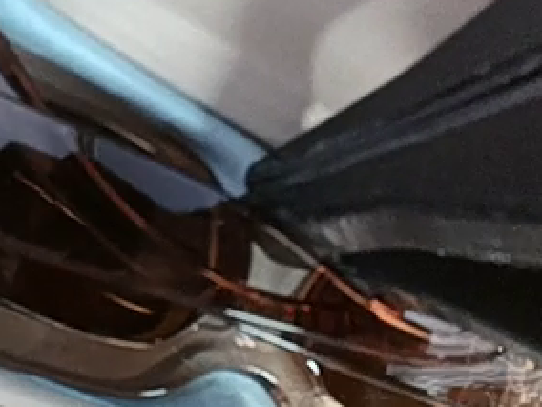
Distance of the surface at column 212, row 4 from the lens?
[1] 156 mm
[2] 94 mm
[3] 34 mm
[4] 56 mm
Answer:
[2] 94 mm
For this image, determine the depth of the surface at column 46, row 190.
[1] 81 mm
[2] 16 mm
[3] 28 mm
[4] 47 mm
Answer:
[1] 81 mm
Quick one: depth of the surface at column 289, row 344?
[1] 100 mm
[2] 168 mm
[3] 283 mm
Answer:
[1] 100 mm
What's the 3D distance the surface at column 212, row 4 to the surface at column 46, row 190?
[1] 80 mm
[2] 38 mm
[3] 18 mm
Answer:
[2] 38 mm
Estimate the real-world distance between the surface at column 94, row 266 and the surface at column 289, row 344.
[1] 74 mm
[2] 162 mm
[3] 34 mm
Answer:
[3] 34 mm
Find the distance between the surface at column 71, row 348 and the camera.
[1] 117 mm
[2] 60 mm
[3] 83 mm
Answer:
[3] 83 mm
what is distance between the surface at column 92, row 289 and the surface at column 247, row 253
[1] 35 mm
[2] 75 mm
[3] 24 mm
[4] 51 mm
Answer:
[3] 24 mm
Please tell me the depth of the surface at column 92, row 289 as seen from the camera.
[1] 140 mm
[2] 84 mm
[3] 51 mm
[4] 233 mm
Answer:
[2] 84 mm
